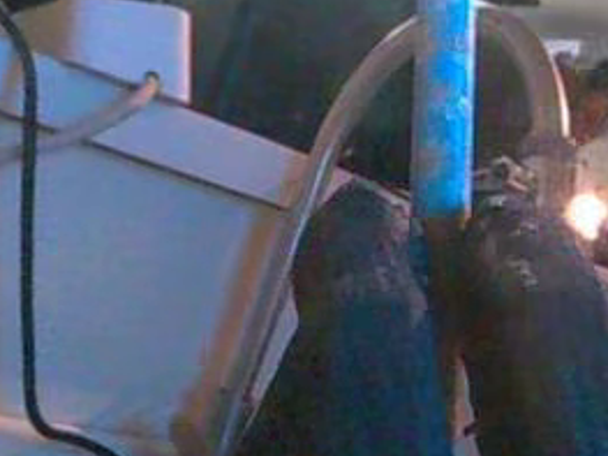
Q1. Find the depth of point 156,195. Report lengths in millimeters. Format: JSON
A1. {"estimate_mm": 563}

Q2. Tell me the distance from the viewpoint to point 137,165. Report lengths in millimeters. Format: JSON
A2. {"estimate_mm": 548}

Q3. What's the distance from my viewpoint to point 146,146 (millimeters)? Format: JSON
A3. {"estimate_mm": 526}

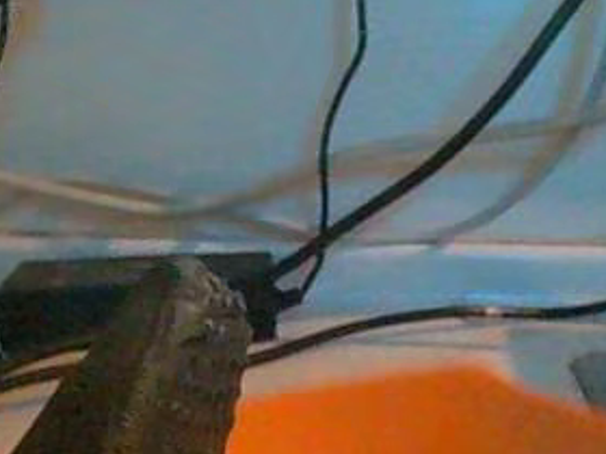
Q4. Find the depth of point 44,206. Report lengths in millimeters. Format: JSON
A4. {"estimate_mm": 477}

Q5. Tell me the distance from the viewpoint to point 208,234. Report lengths in millimeters. Format: JSON
A5. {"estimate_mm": 469}

Q6. What's the distance from my viewpoint to point 505,301 (millimeters)? Format: JSON
A6. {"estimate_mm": 457}

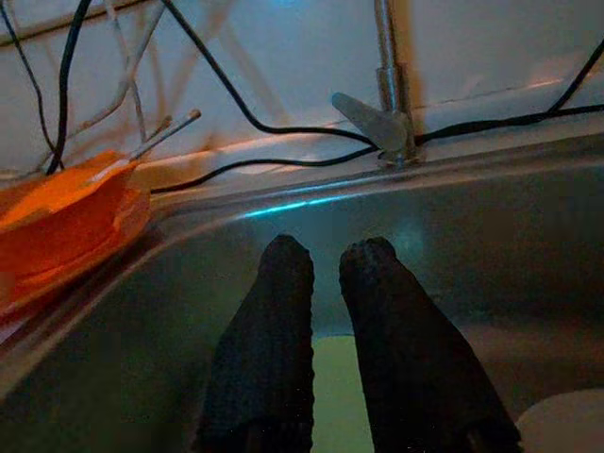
Q7. Find the depth of point 517,24. Report lengths in millimeters. Format: JSON
A7. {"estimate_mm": 340}

Q8. Tell me the distance from the viewpoint to point 231,437. Report lengths in millimeters. Format: JSON
A8. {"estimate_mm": 56}

Q9. What's the distance from my viewpoint to point 265,302 (millimeters)? Format: JSON
A9. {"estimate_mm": 74}

